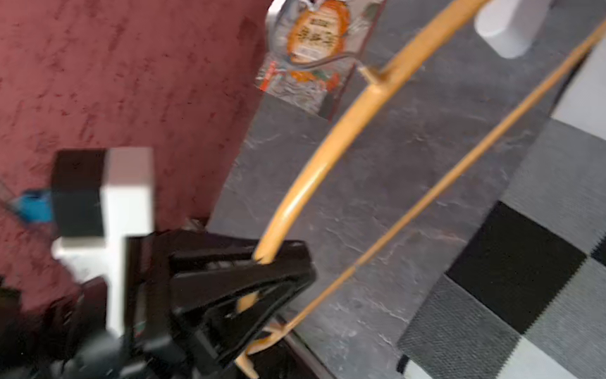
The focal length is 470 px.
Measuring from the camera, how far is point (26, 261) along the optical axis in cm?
65.6

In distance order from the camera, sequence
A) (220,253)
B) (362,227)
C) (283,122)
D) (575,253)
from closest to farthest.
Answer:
(220,253) < (575,253) < (362,227) < (283,122)

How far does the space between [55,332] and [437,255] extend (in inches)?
13.54

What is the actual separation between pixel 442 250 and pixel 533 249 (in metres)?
0.080

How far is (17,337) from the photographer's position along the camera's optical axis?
8.90 inches

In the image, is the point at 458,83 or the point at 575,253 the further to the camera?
the point at 458,83

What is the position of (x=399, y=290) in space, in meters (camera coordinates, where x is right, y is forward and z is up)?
(0.090, 0.492, -0.092)

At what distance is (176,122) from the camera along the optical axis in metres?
0.724

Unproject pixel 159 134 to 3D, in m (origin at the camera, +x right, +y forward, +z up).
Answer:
(-0.227, 0.713, 0.081)

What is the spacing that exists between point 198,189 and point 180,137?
0.323 feet

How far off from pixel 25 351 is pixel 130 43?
1.647 ft

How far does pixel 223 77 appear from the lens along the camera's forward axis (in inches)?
29.35

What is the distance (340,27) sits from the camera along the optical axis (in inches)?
24.93

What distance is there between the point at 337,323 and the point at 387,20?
13.13 inches

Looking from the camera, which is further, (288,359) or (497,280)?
(288,359)

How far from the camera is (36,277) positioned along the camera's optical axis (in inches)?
26.51

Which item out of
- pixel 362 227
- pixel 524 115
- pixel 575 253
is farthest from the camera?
pixel 362 227

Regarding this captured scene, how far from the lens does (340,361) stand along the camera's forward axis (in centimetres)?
51.8

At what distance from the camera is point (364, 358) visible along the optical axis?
19.64 inches

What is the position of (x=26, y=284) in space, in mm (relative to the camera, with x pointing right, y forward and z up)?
(-425, 667, -136)

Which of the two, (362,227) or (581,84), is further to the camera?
(362,227)

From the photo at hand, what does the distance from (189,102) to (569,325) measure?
1.800 ft

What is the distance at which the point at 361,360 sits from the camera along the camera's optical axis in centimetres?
50.2
